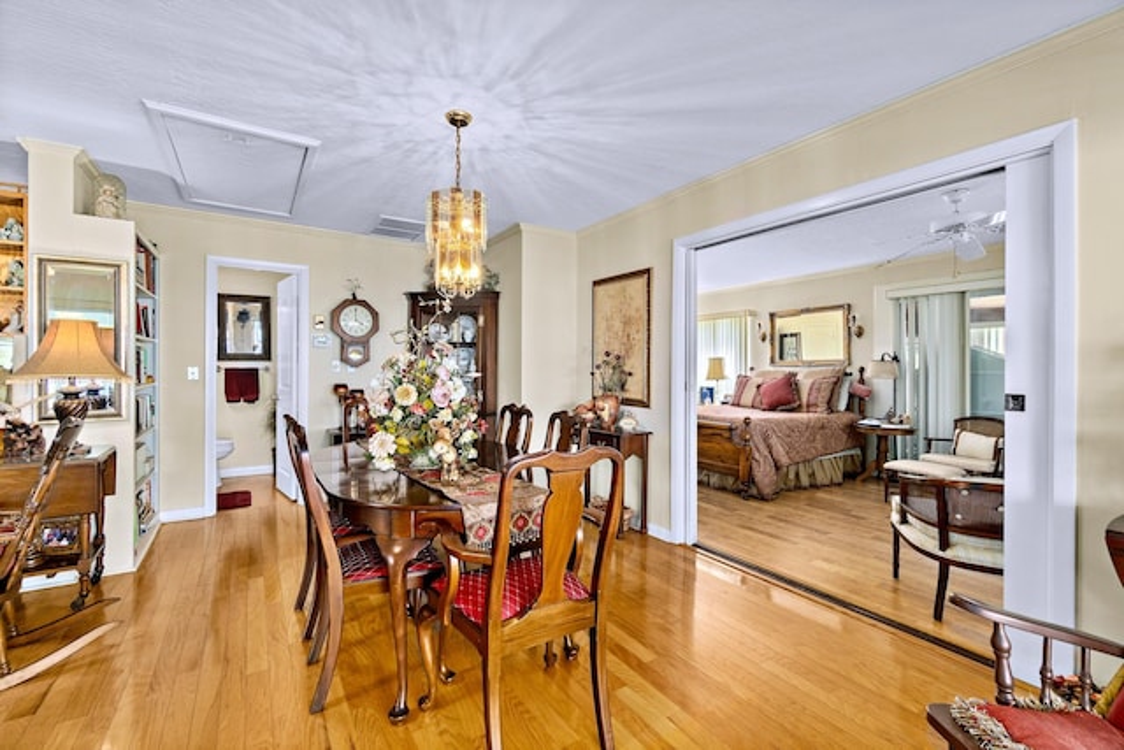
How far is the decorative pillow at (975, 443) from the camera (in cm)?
429.7
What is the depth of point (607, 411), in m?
4.152
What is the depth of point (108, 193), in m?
3.248
